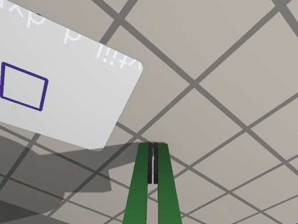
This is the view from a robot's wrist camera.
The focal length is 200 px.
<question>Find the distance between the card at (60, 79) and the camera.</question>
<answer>7.9 centimeters</answer>
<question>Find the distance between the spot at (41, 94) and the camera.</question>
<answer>8.3 centimeters</answer>
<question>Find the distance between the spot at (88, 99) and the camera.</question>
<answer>8.4 centimeters</answer>
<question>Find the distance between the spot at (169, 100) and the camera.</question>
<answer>8.6 centimeters</answer>
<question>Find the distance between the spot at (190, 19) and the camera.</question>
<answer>6.7 centimeters</answer>
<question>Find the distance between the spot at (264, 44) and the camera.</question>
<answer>7.2 centimeters</answer>
